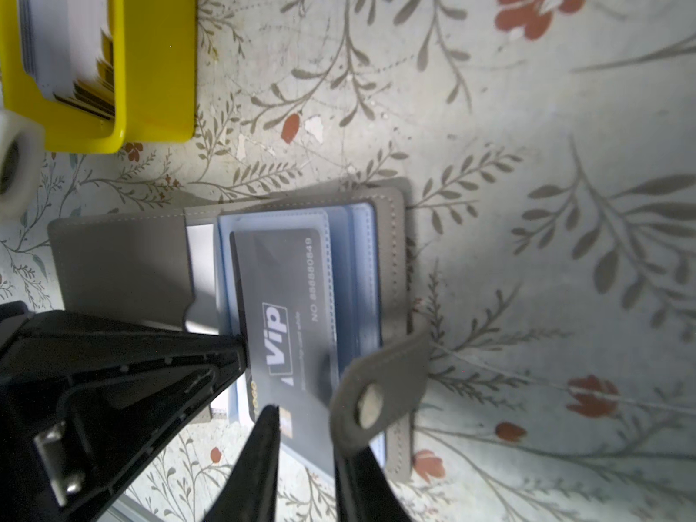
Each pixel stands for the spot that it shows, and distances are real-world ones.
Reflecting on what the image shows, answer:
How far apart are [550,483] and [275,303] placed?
10.6cm

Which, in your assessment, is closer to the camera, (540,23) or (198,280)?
(540,23)

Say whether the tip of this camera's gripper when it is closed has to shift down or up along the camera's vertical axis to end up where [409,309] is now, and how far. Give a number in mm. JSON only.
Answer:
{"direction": "up", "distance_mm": 32}

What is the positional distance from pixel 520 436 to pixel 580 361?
1.17 inches

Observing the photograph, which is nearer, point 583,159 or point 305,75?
point 583,159

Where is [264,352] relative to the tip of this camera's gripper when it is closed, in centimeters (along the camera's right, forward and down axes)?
(-2.2, 2.9, -1.1)

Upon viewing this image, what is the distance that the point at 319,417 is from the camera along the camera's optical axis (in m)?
0.115

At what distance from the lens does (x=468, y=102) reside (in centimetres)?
9.3

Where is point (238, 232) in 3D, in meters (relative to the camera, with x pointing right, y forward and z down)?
(-0.047, 0.117, -0.011)

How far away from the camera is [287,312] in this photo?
0.113 meters

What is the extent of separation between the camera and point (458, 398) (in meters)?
0.109

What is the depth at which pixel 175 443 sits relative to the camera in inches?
6.78

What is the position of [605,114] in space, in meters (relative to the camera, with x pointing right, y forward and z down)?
(0.065, 0.084, -0.035)

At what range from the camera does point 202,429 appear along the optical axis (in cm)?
16.2

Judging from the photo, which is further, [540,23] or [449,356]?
[449,356]

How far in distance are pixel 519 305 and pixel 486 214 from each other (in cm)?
2.8

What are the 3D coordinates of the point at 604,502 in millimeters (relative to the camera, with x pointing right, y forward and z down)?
(74, 99, 66)

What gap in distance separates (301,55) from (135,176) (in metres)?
0.114

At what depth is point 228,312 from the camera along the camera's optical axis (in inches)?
5.07

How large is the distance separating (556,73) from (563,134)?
1.5cm

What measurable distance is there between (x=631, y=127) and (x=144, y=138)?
0.154 meters

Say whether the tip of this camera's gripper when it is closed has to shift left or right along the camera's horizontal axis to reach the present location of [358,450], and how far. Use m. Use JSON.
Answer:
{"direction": "right", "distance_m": 0.017}

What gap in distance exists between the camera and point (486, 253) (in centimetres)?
9.8

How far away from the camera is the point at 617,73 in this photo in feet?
0.270

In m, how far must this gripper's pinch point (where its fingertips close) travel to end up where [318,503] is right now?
0.073
